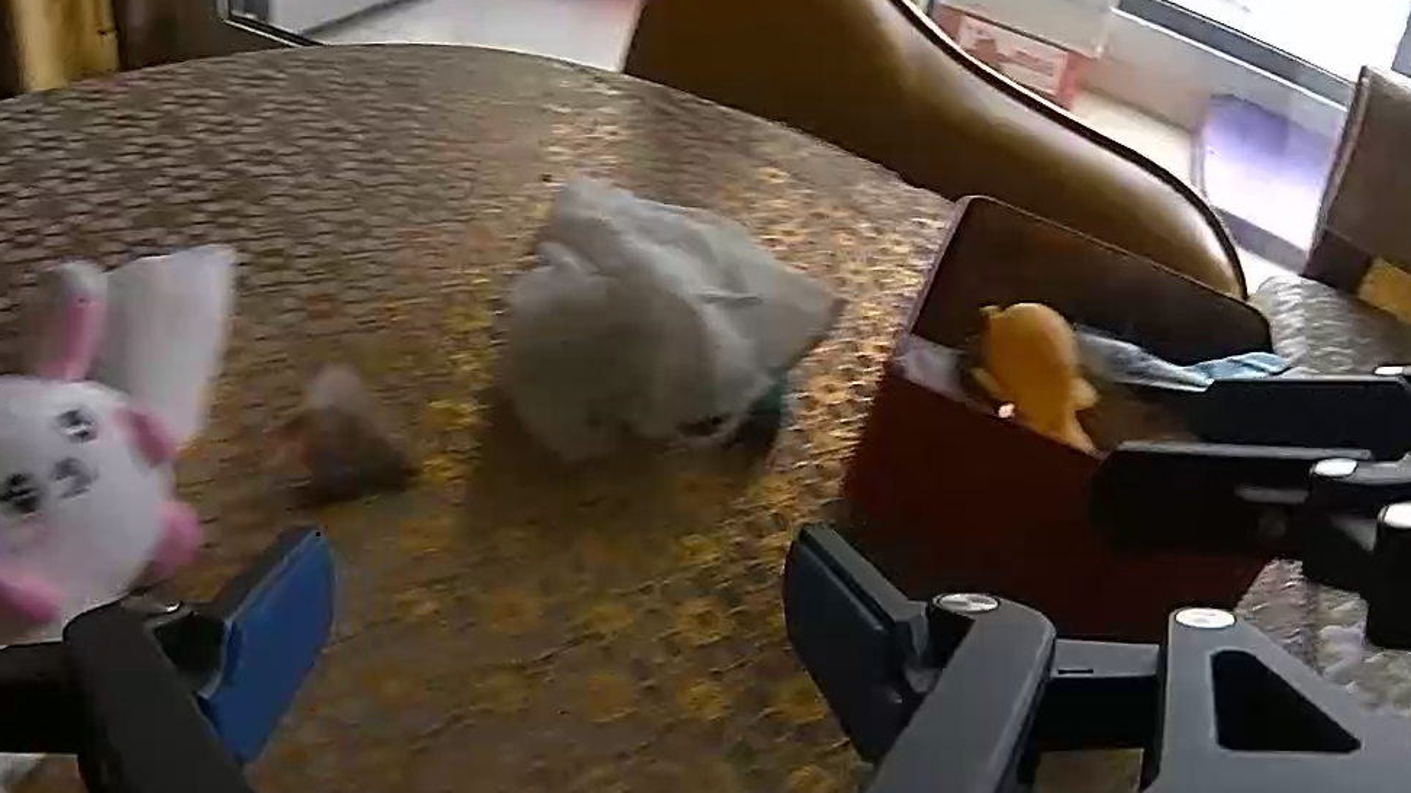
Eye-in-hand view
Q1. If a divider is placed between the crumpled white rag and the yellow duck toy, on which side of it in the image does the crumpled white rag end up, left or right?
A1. left

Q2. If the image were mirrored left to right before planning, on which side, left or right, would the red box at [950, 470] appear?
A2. left

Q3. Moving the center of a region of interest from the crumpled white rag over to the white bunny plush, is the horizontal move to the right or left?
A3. left

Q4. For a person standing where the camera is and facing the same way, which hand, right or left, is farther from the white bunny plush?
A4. right

